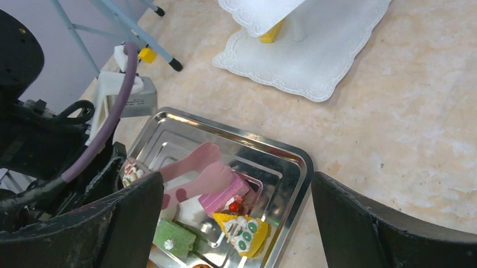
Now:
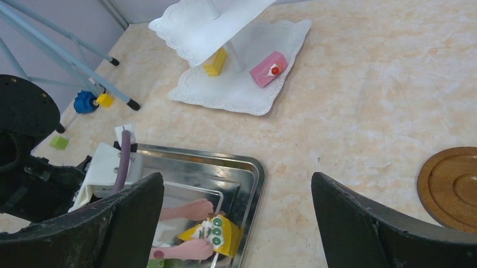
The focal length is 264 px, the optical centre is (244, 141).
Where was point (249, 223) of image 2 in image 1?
[289, 224]
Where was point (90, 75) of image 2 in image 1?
[133, 27]
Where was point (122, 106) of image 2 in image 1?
[164, 64]
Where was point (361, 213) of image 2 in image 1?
on the gripper
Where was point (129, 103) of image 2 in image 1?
[171, 63]
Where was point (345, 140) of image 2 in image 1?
[420, 148]
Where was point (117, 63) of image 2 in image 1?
[163, 13]
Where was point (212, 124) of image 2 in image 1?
[259, 100]
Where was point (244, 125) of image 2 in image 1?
[296, 107]
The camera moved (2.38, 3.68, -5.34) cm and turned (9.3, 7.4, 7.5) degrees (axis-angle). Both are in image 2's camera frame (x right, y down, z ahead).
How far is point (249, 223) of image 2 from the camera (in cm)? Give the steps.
Same point in image 1: (289, 224)
Lens distortion: small
Without the rotation = (289, 224) rotated by (-9.3, -7.4, -7.5) degrees = (270, 267)
Parallax in y = 267 − 223 = 44 px
Pixels from centre = 267 − 141 = 126 px
Depth = (focal length × move down − pixels from centre × move ahead) / parallax = (264 × 3.68 − 126 × (-5.34)) / 44 = (971.52 − (-672.84)) / 44 = 1644.36 / 44 = 37.4 cm
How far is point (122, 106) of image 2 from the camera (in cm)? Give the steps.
Same point in image 1: (164, 64)
Lens distortion: small
Without the rotation = (164, 64) rotated by (-9.3, -7.4, -7.5) degrees = (121, 119)
Parallax in y = 119 − 106 = 13 px
Pixels from centre = 119 − 141 = -22 px
Depth = (focal length × move down − pixels from centre × move ahead) / parallax = (264 × 3.68 − (-22) × (-5.34)) / 13 = (971.52 − 117.48) / 13 = 854.04 / 13 = 65.7 cm
